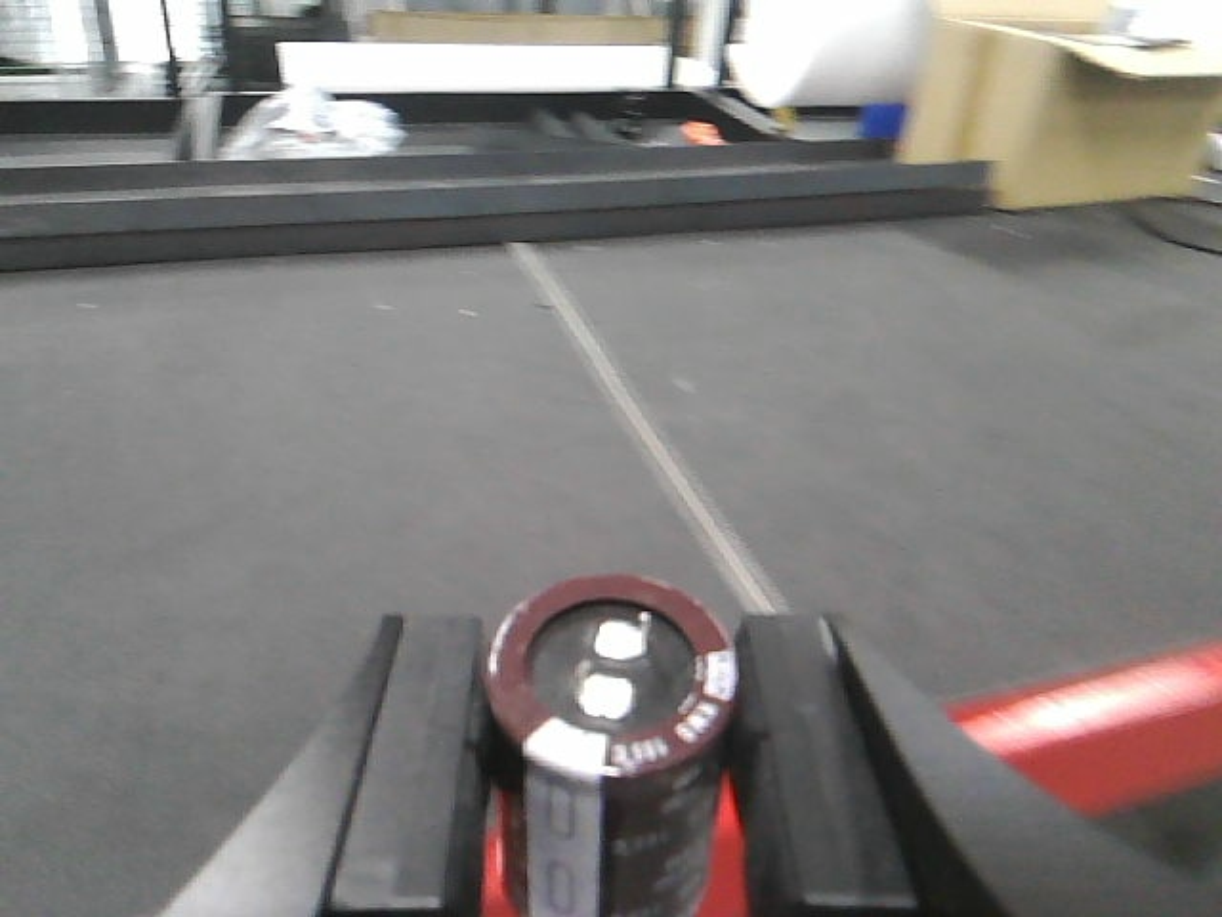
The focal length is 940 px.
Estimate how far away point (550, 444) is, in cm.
78.2
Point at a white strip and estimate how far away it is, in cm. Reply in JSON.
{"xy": [728, 553], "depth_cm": 67.6}
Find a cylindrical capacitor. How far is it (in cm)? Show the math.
Pixel: (613, 673)
Edges: (510, 746), (720, 746)
Span in the image = 720 - 510 = 210 px
Physical span ≈ 2.3 cm
Distance = focal length · physical span / span in the image = 940 · 2.3 / 210 = 10.3 cm
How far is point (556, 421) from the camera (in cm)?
81.0
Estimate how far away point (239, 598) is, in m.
0.611
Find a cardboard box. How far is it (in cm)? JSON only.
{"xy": [1083, 123], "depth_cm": 120.7}
